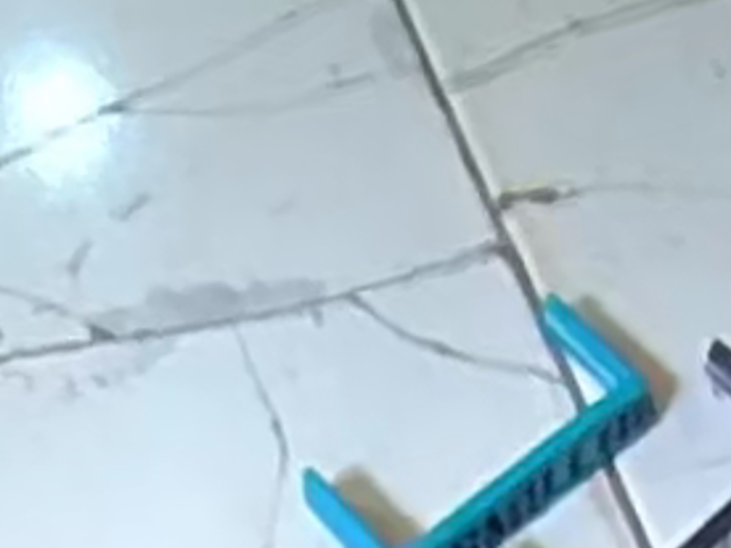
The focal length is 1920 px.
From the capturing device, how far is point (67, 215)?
0.668 m

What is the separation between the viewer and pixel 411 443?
2.022ft

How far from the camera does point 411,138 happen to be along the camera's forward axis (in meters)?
0.680

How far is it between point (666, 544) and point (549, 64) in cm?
19.0

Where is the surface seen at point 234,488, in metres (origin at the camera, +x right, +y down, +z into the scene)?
(-0.042, 0.068, 0.608)

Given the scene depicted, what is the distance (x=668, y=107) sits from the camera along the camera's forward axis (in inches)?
26.98

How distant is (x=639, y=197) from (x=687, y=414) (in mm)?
86

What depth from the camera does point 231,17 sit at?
0.710 meters

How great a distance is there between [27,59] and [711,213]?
0.252 m

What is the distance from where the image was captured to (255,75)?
696 millimetres

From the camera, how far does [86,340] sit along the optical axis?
642 mm

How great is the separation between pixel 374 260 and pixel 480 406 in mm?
65

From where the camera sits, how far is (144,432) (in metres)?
0.621

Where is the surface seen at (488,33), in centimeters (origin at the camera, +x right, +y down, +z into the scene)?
(4.5, -8.8, 70.6)

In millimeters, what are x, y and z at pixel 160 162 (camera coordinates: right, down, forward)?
(-73, -40, 680)

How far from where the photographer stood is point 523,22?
0.708 metres

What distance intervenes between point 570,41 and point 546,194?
69 mm
